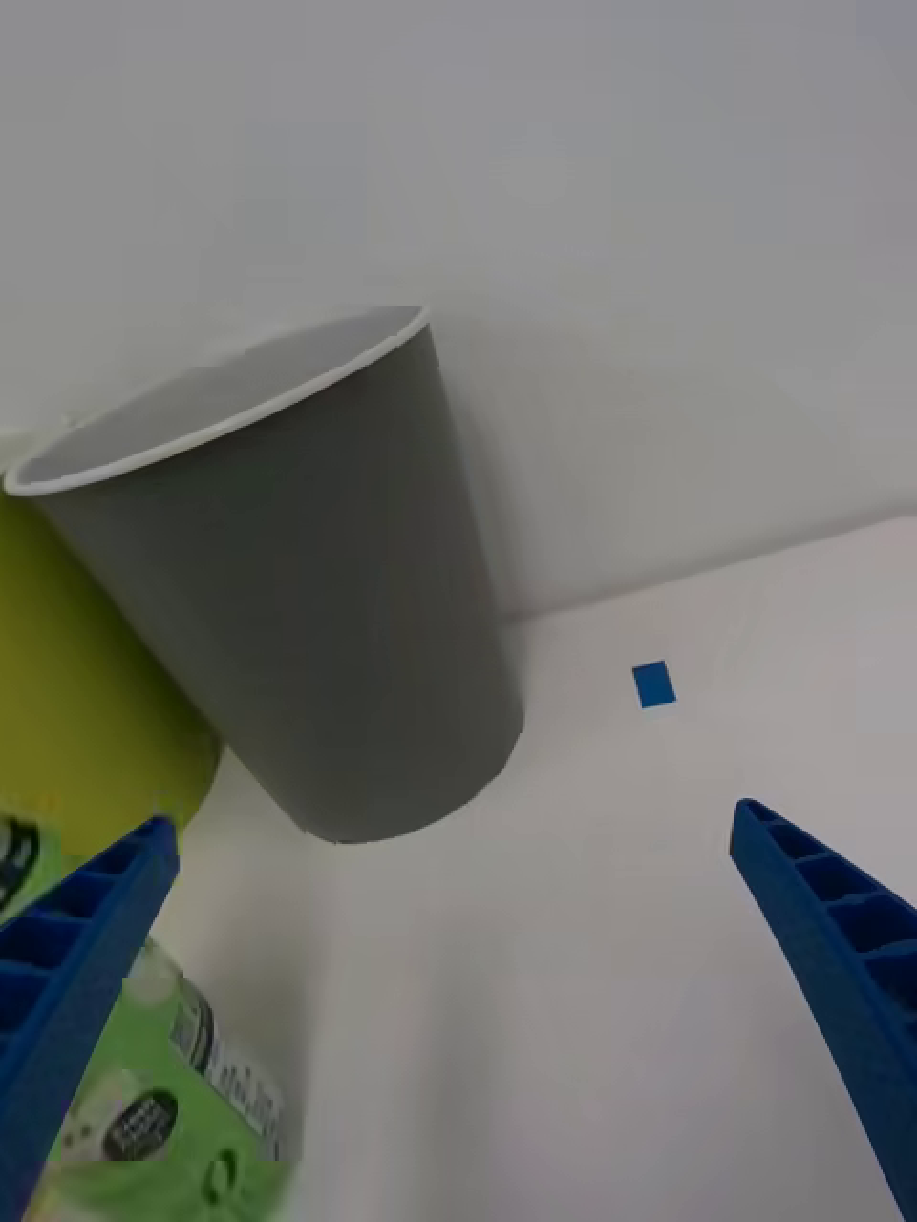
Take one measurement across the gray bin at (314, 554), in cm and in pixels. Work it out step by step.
Physical span: about 27.9 cm
Edges: (206, 368), (350, 840)
Apparent span = sqrt((350 - 206)^2 + (840 - 368)^2) = 493 px
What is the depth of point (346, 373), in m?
0.273
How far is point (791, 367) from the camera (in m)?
0.440
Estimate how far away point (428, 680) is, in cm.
35.8
